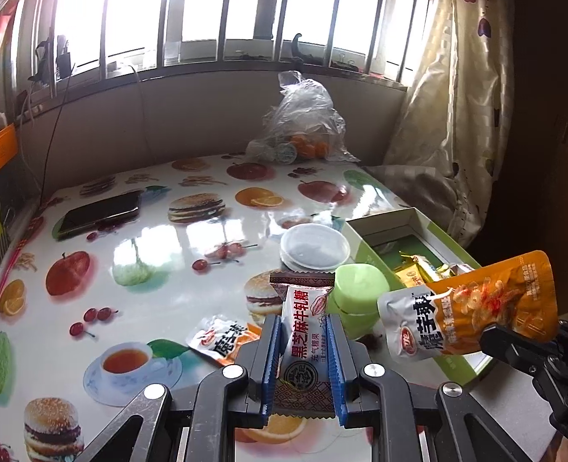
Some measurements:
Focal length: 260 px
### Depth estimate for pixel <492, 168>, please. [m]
0.549 m

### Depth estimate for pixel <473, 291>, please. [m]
0.115 m

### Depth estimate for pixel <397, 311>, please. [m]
0.154 m

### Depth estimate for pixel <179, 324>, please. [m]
0.230 m

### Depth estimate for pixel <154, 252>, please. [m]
0.309 m

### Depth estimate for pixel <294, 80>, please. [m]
0.464 m

